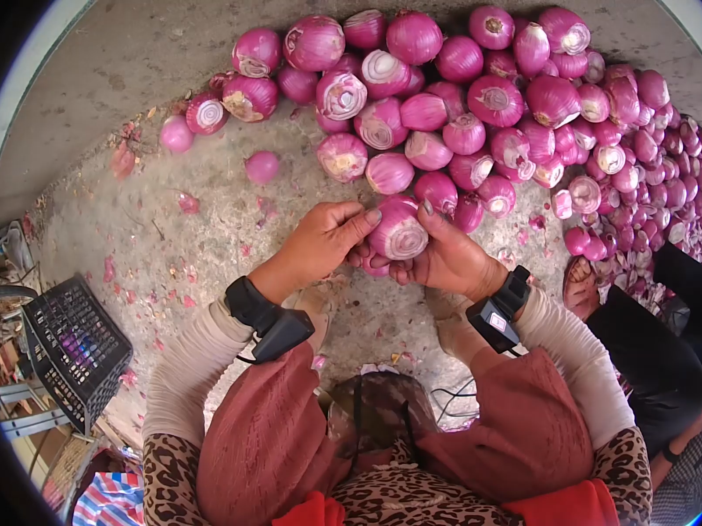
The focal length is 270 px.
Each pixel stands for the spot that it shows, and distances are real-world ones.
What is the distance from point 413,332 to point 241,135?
0.516 m

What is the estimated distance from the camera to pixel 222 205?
0.463 metres

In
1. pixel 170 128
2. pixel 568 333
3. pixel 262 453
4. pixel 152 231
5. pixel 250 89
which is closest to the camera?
pixel 262 453

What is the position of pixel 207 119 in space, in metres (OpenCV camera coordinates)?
(-0.253, -0.240, 0.366)

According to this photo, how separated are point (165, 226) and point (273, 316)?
40.6 centimetres

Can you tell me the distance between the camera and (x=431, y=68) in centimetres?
34.9

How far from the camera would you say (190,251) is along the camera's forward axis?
492mm

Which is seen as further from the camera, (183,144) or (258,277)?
(183,144)

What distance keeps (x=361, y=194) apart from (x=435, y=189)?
128mm

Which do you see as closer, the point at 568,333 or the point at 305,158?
the point at 568,333

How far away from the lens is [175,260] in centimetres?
49.7

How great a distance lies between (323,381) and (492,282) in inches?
18.46

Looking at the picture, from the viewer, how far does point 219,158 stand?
0.436 metres

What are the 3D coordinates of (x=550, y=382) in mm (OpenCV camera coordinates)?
(206, 130, 206)

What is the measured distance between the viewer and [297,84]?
13.74 inches

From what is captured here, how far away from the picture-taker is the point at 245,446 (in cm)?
16.8

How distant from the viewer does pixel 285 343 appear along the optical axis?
25.5cm

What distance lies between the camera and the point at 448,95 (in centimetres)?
32.5

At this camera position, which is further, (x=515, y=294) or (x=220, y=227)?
(x=220, y=227)

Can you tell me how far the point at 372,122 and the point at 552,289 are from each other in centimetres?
55.0

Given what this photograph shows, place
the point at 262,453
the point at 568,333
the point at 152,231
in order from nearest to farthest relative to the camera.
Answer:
the point at 262,453
the point at 568,333
the point at 152,231

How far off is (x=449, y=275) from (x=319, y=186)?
10.77 inches

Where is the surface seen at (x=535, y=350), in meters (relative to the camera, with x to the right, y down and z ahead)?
(0.218, 0.109, 0.257)
